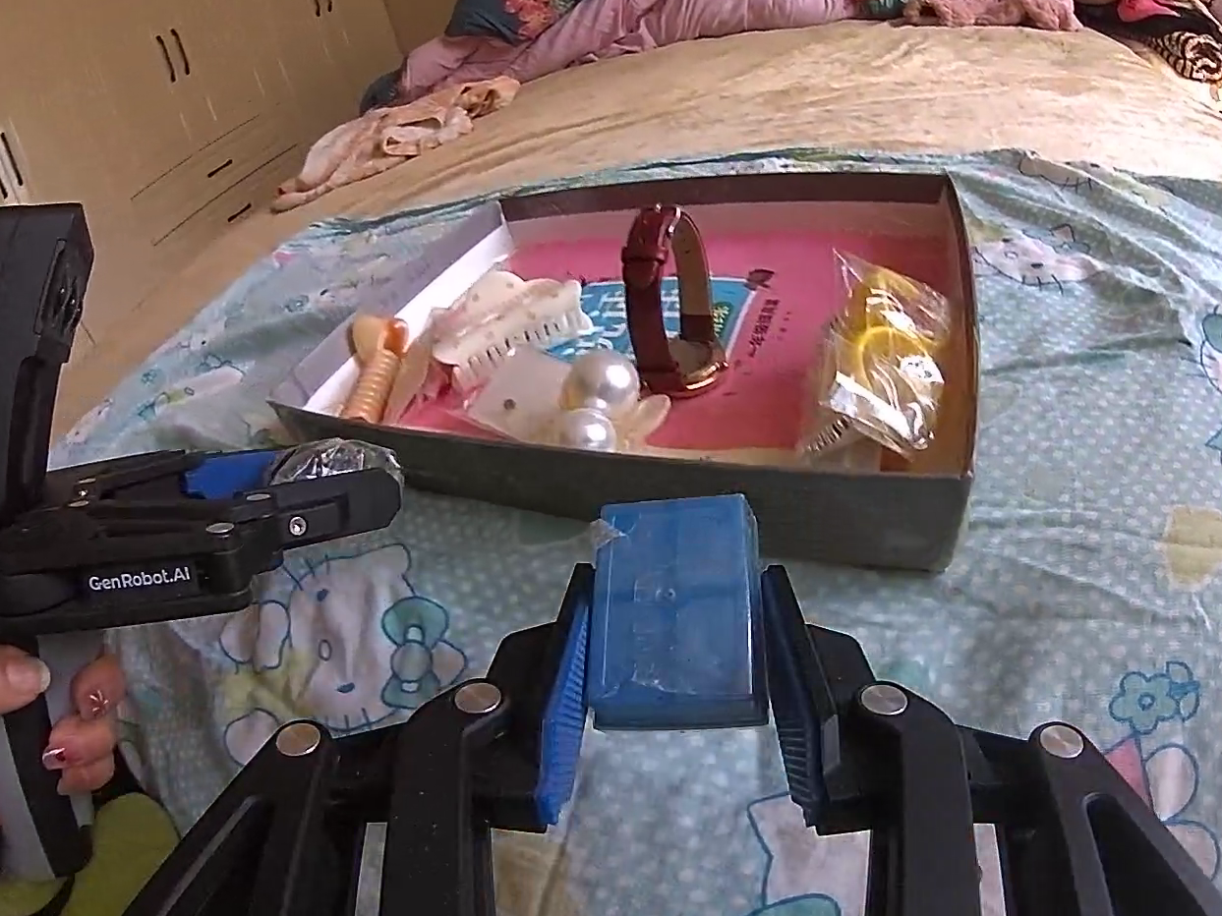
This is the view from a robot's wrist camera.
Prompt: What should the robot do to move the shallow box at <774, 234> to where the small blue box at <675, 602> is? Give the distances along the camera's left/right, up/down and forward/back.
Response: 5.5 cm left, 14.4 cm down and 23.2 cm back

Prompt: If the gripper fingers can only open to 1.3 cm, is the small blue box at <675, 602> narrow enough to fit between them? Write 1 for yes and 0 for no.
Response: 0

